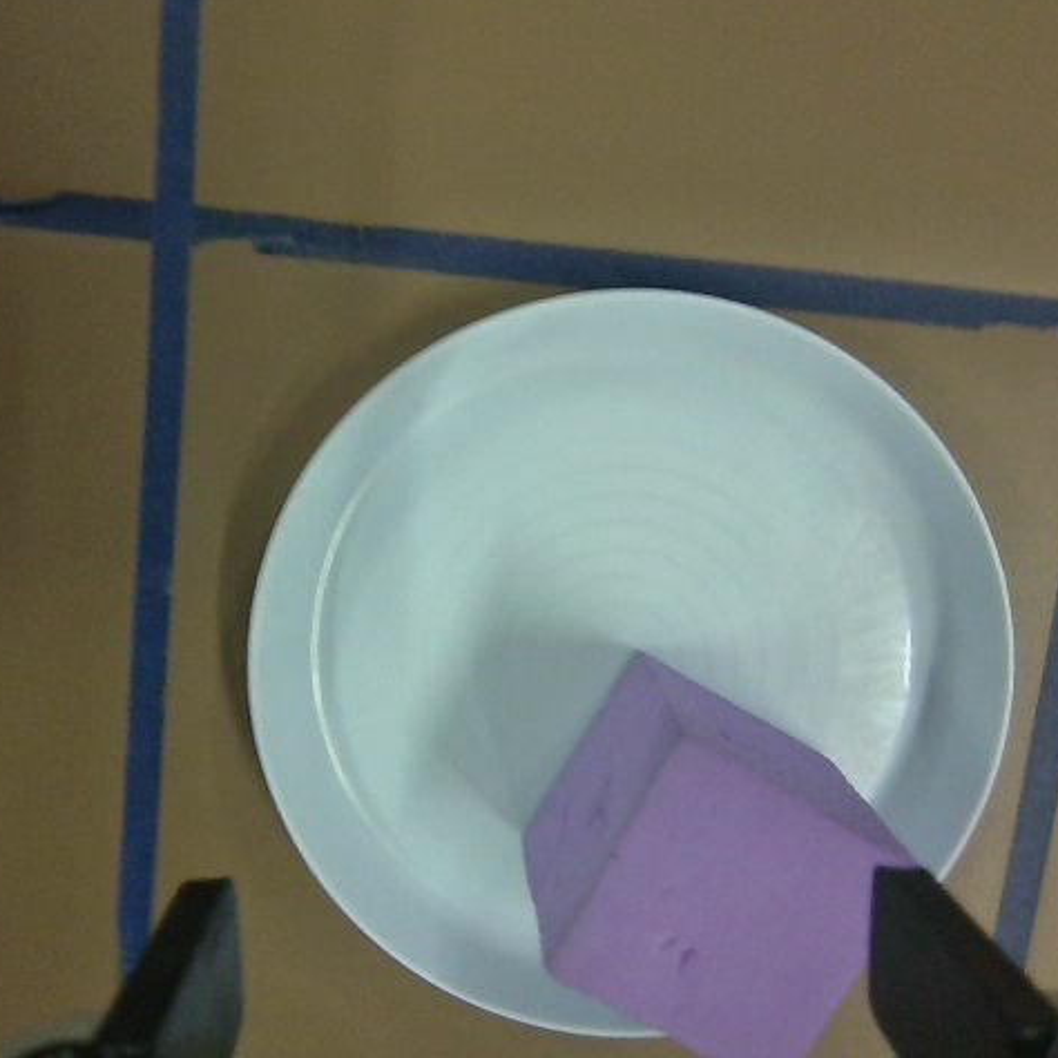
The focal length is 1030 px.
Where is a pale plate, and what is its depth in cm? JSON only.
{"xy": [597, 476], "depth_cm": 26.1}
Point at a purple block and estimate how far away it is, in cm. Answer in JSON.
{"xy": [701, 855], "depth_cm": 20.8}
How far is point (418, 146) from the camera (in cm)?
25.7
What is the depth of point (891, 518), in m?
0.261
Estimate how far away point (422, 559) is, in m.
0.264
